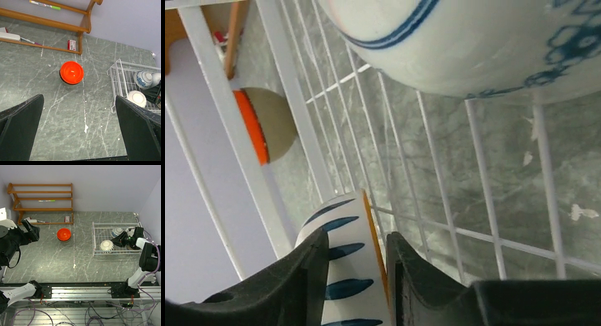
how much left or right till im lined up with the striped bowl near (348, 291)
0.7 centimeters to the left
